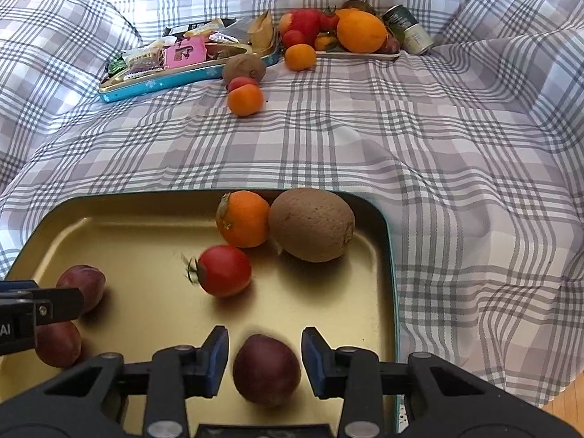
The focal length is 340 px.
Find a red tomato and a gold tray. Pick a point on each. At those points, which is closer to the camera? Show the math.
Red tomato: at (223, 270), depth: about 21.3 cm
Gold tray: at (167, 196), depth: about 27.2 cm
Compare the depths: 21.3 < 27.2
Closer to the camera: red tomato
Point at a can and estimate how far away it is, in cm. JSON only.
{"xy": [410, 31], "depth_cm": 43.5}
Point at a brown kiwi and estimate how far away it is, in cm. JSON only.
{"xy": [310, 223], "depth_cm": 21.2}
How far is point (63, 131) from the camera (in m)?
0.435
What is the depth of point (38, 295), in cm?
13.8
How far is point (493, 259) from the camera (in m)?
0.206
